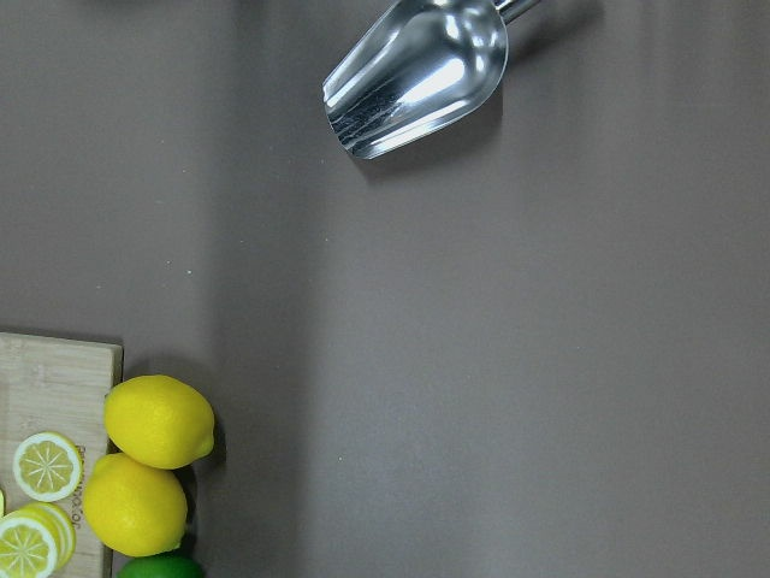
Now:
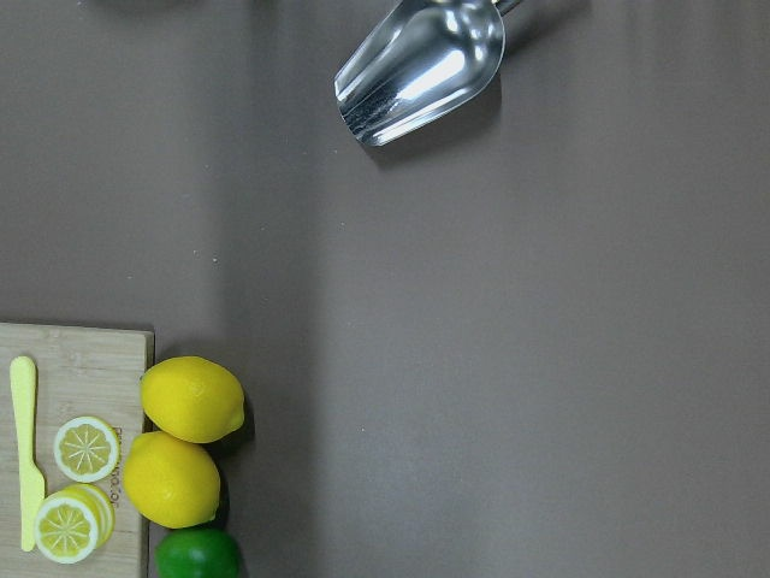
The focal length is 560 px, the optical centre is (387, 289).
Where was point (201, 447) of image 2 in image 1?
[166, 472]
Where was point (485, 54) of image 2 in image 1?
[486, 65]
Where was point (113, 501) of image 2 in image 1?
[74, 522]
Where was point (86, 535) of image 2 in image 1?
[44, 557]
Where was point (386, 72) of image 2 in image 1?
[380, 78]
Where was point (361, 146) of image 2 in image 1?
[350, 157]
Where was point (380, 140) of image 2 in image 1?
[371, 152]
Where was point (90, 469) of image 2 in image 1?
[51, 487]
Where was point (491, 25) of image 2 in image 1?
[494, 34]
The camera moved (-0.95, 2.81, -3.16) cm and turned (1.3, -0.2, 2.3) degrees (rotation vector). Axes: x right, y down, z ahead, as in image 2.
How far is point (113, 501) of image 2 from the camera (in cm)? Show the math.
In image 1: (74, 522)
Lens distortion: small
Without the rotation = (74, 522) rotated by (-1.3, 0.2, -2.3) degrees = (83, 549)
Disparity in y = 549 − 501 = 48 px
Pixels from centre = 549 − 289 = 260 px
Depth = (focal length × move down − pixels from centre × move ahead) / disparity = (560 × 2.81 − 260 × (-3.16)) / 48 = (1573.6 − (-821.6)) / 48 = 2395.2 / 48 = 49.9 cm
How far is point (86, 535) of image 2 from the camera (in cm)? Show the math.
In image 1: (44, 557)
Lens distortion: small
Without the rotation = (44, 557) rotated by (-1.3, 0.2, -2.3) degrees = (54, 586)
Disparity in y = 586 − 535 = 51 px
Pixels from centre = 586 − 289 = 297 px
Depth = (focal length × move down − pixels from centre × move ahead) / disparity = (560 × 2.81 − 297 × (-3.16)) / 51 = (1573.6 − (-938.52)) / 51 = 2512.12 / 51 = 49.3 cm
